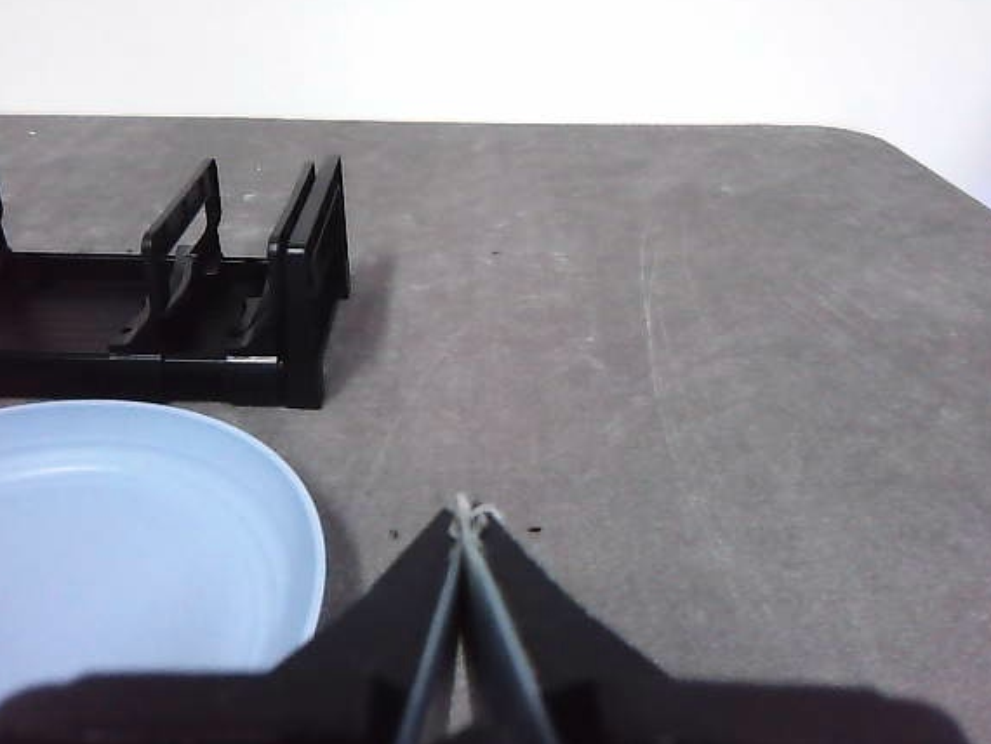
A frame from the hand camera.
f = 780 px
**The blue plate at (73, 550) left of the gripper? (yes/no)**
yes

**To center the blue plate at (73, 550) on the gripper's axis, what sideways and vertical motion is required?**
left by 5.5in and down by 3.4in

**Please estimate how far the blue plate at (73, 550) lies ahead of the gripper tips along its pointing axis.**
4.8in

